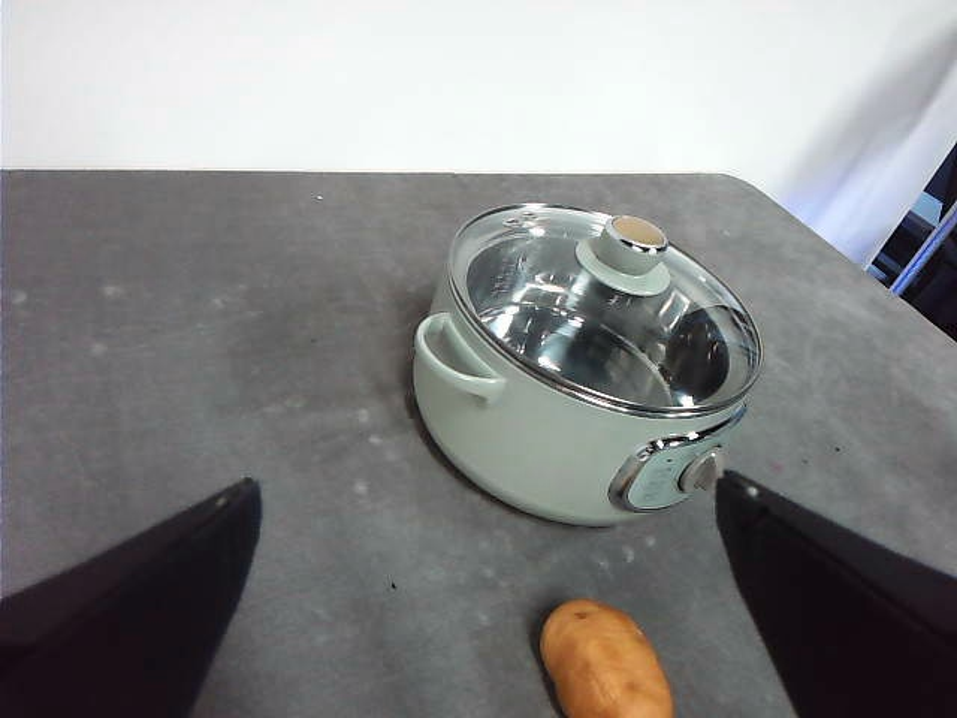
the orange-brown potato left/right of gripper	right
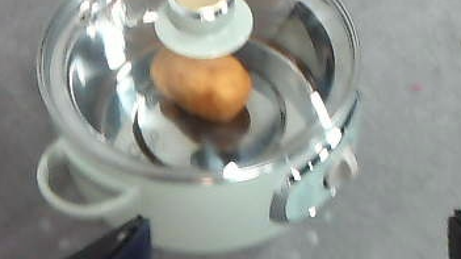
the lid at pixel (195, 0) left/right of gripper	left
